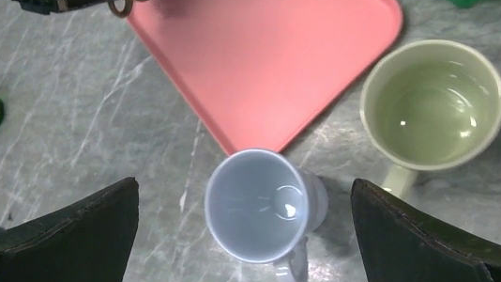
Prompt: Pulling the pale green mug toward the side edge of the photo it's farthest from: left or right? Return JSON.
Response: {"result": "left"}

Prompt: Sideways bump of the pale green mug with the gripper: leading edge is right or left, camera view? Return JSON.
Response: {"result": "right"}

